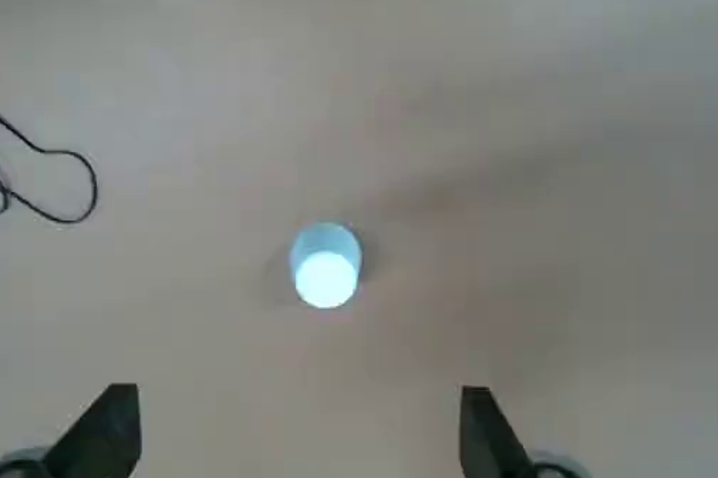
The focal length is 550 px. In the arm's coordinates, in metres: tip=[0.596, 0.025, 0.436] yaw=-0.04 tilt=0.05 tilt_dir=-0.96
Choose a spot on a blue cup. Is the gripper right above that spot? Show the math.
Blue cup: pixel (326, 263)
Where the gripper would land: (318, 194)
Error right in the picture ≈ 0.007 m
Error up in the picture ≈ -0.055 m
Picture right, in the arm's axes = (cos(yaw), sin(yaw)) = (cos(-0.04), sin(-0.04)) = (0.999, -0.040)
Picture up, in the arm's axes = (-sin(yaw), cos(yaw)) = (0.040, 0.999)
Move = error right · picture right + error up · picture up = 0.007 · (0.999, -0.040) + (-0.055) · (0.040, 0.999) = (0.005, -0.055) m
Goal = tip + move = (0.596, 0.025) + (0.005, -0.055) = (0.601, -0.030) m
Distance to move = √(0.005² + (-0.055)²) = 0.055 m
Lined up (within 0.02 m)? 0.055 ≥ 0.02, so no
